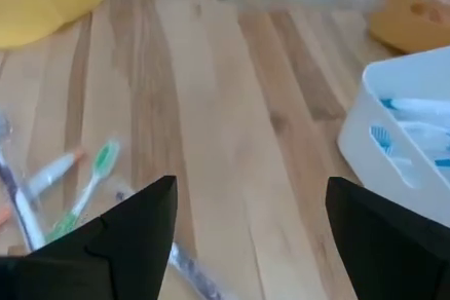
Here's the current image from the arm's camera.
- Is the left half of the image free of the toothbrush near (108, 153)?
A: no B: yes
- A: no
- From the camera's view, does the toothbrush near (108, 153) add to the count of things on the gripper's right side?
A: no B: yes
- A: no
